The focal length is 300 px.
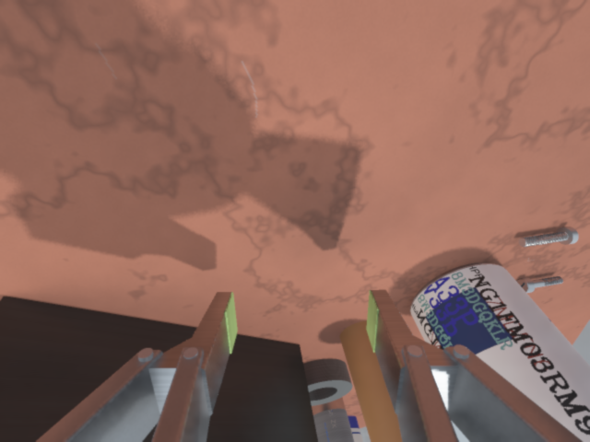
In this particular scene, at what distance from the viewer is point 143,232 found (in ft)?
0.459

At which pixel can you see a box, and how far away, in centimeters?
[100, 343], 16.1 centimeters

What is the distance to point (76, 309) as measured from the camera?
16.6 centimetres

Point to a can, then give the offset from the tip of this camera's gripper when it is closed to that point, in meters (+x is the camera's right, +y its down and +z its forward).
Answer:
(507, 338), offset (0.115, 0.023, 0.026)

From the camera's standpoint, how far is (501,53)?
113mm

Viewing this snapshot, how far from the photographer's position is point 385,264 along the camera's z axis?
19.1 centimetres

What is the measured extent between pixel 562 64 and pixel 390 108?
2.80 inches

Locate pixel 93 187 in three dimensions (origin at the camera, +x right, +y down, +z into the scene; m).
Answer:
(-0.081, -0.013, 0.120)

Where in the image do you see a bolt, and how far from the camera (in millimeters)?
(560, 235), 191 millimeters

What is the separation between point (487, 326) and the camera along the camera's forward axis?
0.174m

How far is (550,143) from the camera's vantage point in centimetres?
14.7

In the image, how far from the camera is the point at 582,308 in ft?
0.981

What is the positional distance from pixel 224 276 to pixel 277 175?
2.87 inches

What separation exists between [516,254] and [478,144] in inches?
4.55

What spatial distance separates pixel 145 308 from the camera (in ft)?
0.584

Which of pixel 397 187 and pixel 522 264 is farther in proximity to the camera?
pixel 522 264

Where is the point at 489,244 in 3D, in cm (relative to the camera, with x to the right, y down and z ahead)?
(12.6, 1.5, 19.6)

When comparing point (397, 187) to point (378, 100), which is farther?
point (397, 187)

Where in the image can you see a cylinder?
[370,385]

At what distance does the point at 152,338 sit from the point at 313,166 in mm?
140

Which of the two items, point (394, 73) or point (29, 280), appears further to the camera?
point (29, 280)
